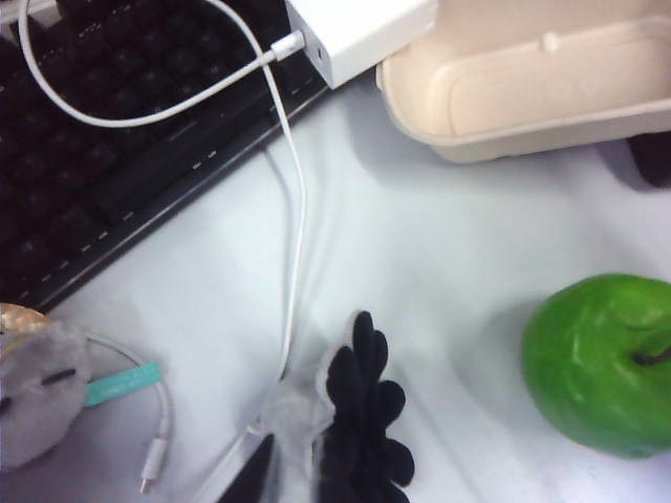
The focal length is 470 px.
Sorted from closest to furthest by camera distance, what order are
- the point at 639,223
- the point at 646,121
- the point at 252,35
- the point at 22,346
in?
the point at 22,346 → the point at 646,121 → the point at 252,35 → the point at 639,223

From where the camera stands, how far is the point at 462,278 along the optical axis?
0.881ft

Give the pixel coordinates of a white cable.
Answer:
(302,210)

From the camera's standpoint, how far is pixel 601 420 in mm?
188

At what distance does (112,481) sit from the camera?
0.230m

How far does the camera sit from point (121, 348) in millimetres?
248

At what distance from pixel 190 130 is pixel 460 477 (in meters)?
0.224

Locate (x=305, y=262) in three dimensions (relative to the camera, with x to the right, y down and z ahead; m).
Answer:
(-0.022, 0.005, 0.269)

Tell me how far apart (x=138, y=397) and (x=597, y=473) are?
0.232 meters

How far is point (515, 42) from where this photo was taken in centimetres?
29.6

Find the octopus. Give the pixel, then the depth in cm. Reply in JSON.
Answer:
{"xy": [362, 430], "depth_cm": 19.4}

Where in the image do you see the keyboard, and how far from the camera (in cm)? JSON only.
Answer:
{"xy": [105, 168], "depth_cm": 24.3}

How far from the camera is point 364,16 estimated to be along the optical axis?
0.241 metres

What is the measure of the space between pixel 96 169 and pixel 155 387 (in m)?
0.115

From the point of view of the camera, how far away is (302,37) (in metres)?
0.249

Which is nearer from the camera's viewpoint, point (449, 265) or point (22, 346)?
point (22, 346)

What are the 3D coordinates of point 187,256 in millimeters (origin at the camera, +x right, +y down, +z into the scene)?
(-88, 2, 268)

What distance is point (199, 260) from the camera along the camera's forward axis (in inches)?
10.53

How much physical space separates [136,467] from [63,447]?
0.038m

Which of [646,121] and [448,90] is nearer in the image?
[646,121]
